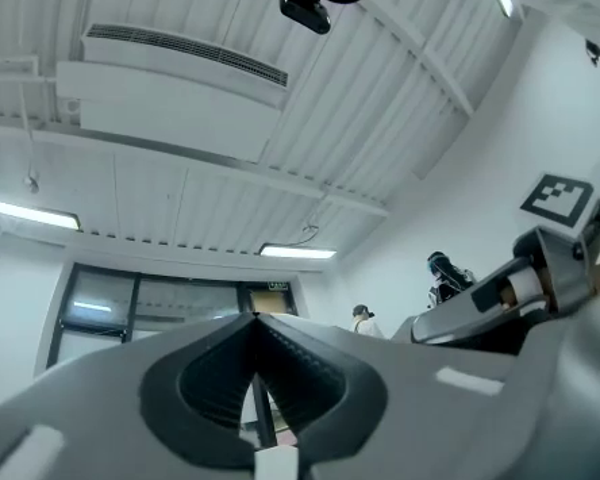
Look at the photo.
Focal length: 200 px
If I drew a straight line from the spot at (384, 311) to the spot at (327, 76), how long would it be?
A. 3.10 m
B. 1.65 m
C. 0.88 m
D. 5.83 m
A.
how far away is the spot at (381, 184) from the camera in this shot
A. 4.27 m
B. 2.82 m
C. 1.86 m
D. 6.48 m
B.
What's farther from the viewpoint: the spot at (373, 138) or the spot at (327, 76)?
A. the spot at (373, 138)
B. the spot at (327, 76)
A.
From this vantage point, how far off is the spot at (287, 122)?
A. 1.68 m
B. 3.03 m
A.
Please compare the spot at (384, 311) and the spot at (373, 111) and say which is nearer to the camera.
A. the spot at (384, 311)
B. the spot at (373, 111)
B.
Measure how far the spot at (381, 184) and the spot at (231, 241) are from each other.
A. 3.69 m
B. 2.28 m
B.
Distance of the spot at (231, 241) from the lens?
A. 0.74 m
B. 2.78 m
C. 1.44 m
B.
